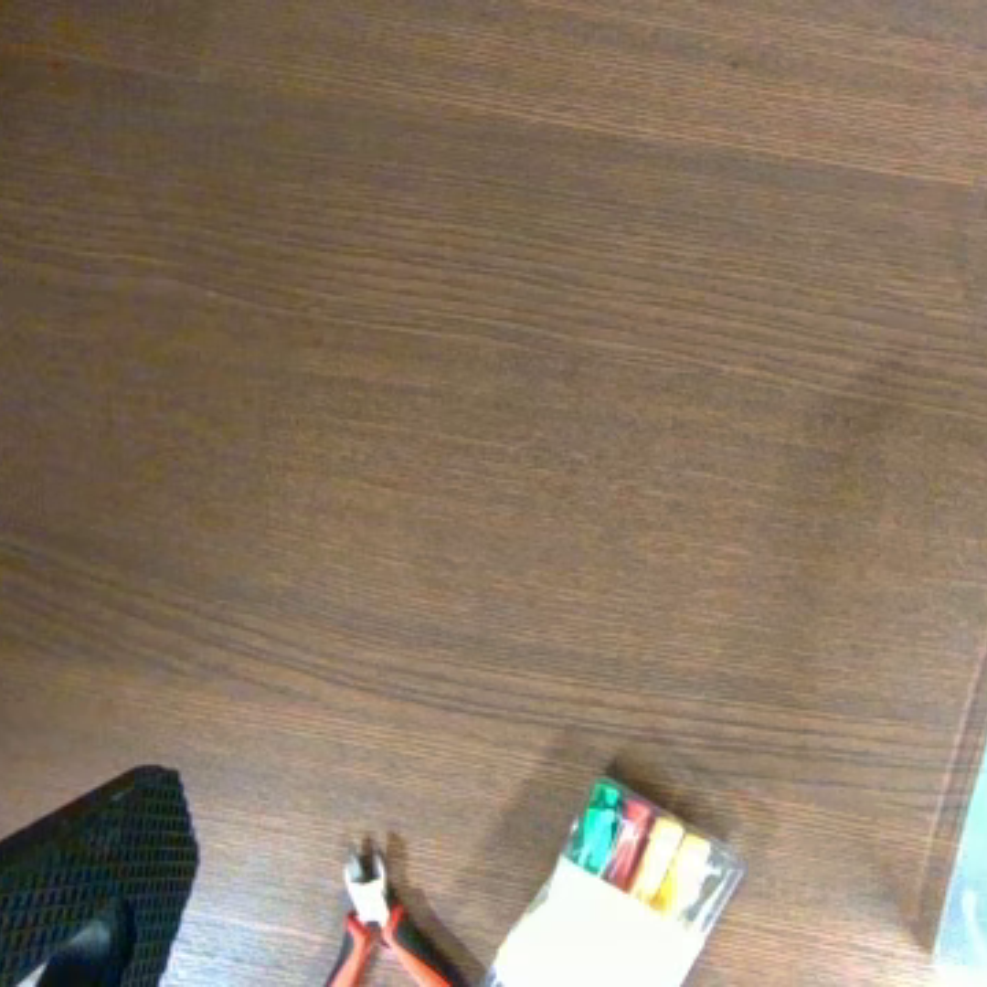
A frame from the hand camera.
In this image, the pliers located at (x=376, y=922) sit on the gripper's left.
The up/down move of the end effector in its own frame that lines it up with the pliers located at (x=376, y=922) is 10 inches down.
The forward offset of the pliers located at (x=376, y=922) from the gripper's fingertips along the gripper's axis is 7 inches.
